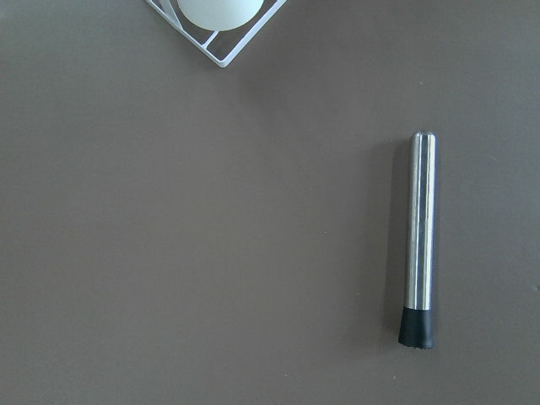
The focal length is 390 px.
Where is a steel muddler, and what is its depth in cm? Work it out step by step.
Pixel: (419, 237)
Edges: (415, 347), (420, 132)
Apparent size = sqrt((420 - 415)^2 + (347 - 132)^2) = 215 px
Actual size ≈ 21.0 cm
Depth = focal length * actual size / apparent size = 390 * 21.0 / 215 = 38.1 cm
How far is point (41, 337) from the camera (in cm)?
39.2
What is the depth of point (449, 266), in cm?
39.2
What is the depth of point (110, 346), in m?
0.391
